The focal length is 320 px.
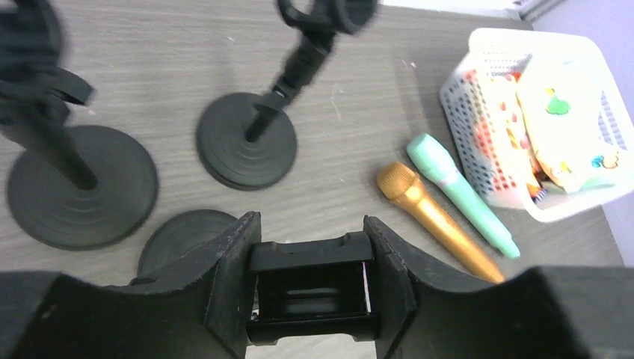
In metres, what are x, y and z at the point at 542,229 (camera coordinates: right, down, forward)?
(0.385, 0.081, 0.545)

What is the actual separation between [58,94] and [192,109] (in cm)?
17.8

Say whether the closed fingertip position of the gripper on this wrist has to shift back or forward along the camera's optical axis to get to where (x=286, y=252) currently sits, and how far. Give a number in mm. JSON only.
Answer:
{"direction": "back", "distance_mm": 33}

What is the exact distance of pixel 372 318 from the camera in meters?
0.104

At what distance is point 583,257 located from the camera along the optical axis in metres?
0.576

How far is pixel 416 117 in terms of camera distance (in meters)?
0.481

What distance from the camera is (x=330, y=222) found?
382 millimetres

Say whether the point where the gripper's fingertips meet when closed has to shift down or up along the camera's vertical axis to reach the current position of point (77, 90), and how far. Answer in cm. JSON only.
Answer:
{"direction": "up", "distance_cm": 6.7}

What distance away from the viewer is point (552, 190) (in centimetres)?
48.9

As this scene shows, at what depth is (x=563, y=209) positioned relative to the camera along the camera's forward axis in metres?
0.407

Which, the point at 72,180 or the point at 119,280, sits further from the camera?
the point at 119,280

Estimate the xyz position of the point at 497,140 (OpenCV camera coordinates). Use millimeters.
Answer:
(226, -52, 401)

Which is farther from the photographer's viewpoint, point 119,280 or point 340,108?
point 340,108

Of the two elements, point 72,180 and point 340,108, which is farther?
point 340,108

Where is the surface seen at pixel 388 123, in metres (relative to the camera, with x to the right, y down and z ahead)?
(0.101, -0.082, 0.456)

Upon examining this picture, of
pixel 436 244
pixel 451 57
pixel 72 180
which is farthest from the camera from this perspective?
pixel 451 57

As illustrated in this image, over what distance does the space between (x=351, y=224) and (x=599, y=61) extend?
53.7 cm

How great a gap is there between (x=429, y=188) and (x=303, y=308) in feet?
1.262

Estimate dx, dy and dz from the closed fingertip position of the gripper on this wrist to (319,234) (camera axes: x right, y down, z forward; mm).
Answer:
(6, 43, 222)

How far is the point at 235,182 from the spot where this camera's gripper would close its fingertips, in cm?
20.1

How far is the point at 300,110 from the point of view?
0.400 meters

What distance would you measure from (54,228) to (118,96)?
0.445 feet

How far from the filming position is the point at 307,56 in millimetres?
201

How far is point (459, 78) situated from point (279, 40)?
256 millimetres

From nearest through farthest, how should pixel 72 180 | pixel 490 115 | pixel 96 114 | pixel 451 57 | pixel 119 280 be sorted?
1. pixel 72 180
2. pixel 119 280
3. pixel 96 114
4. pixel 490 115
5. pixel 451 57

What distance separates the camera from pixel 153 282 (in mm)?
71

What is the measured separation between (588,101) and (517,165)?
0.302m
